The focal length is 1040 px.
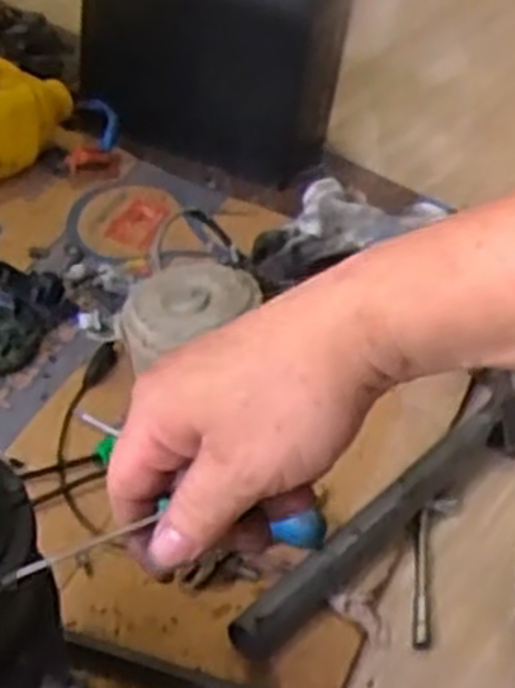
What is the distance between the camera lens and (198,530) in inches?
15.11

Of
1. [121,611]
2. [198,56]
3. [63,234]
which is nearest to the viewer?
[121,611]

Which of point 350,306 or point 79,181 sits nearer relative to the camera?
point 350,306

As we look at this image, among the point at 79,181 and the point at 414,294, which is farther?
the point at 79,181

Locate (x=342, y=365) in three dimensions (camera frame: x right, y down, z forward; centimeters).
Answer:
(2.9, 0.7, 35.9)

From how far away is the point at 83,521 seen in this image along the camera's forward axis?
659mm

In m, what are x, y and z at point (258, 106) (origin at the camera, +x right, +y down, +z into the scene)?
(0.001, -0.233, 1.014)

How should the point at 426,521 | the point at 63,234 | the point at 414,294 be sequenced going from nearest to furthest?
the point at 414,294 → the point at 426,521 → the point at 63,234

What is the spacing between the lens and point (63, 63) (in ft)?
3.53

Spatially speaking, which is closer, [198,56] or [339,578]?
[339,578]

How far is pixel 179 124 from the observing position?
1.00 meters

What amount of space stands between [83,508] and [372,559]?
0.18 metres

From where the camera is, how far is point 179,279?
0.75m

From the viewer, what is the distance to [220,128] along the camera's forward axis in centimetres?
101.5

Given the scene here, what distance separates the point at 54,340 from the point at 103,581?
21.6 cm

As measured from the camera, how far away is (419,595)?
68.2cm

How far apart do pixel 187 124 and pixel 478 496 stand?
0.46 metres

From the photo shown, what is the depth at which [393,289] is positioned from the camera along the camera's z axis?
35.4cm

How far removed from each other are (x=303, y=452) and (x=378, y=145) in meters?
0.78

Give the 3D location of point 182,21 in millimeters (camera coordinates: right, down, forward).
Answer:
(-68, -297, 944)

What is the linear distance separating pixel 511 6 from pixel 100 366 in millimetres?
941

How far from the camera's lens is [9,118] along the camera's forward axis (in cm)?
84.7

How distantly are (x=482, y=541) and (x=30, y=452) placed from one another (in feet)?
1.02
